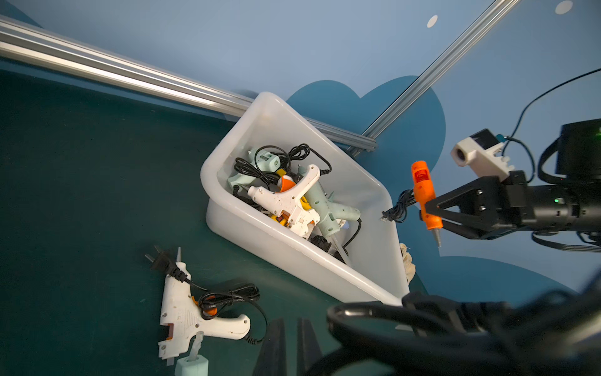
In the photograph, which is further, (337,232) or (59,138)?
(337,232)

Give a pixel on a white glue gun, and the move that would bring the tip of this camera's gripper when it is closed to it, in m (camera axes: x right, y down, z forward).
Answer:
(182, 313), offset (-0.137, 0.073, 0.157)

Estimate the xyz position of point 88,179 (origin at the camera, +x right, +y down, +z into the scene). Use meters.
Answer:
(-0.273, -0.029, 0.275)

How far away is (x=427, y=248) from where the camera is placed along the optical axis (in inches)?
28.00

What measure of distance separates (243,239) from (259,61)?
338 millimetres

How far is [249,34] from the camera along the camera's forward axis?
38.0cm

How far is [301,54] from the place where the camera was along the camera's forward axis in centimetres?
45.4

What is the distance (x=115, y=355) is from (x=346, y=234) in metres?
0.456

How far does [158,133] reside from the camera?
1.201 ft

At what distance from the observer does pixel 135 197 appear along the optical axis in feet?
0.979

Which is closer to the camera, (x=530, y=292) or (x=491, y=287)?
(x=530, y=292)

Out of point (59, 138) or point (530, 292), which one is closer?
point (59, 138)

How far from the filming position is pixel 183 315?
0.827 feet

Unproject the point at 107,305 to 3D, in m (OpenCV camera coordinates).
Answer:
(-0.208, 0.106, 0.232)

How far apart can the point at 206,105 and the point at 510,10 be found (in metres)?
0.791

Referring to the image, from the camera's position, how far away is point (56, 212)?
24.3 centimetres

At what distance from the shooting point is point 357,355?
64mm

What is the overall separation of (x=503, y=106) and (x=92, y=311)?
35.97 inches
